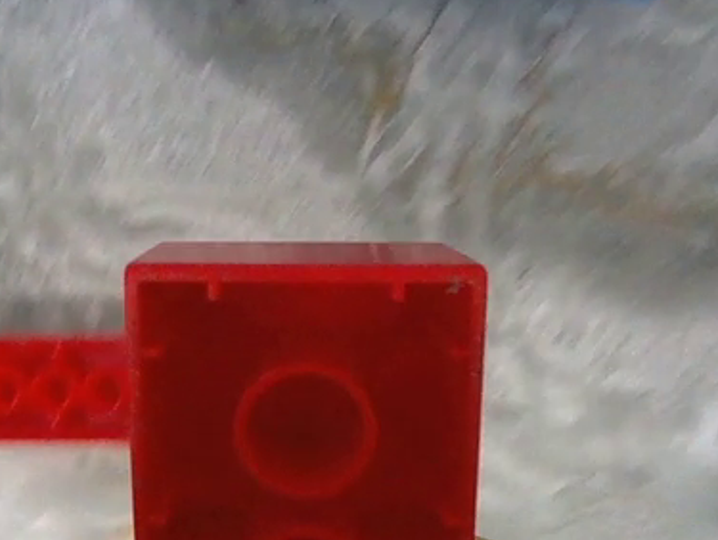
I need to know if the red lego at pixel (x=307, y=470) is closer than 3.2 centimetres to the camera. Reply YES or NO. NO
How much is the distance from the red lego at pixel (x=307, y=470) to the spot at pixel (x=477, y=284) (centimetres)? approximately 2.2 centimetres
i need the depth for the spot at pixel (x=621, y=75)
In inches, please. approximately 9.9 inches
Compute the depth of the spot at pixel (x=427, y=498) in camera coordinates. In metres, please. approximately 0.067 metres
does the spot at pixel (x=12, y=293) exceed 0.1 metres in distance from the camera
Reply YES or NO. YES
